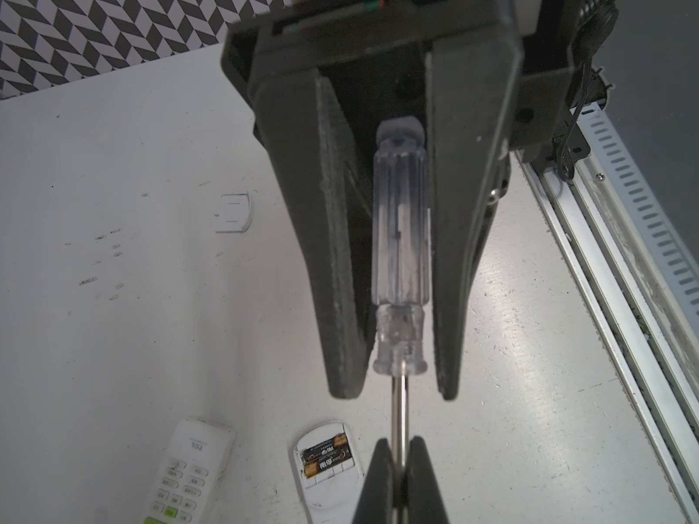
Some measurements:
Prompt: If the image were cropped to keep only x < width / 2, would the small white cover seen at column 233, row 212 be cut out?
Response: No.

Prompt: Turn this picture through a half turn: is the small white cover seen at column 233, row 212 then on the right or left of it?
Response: Right.

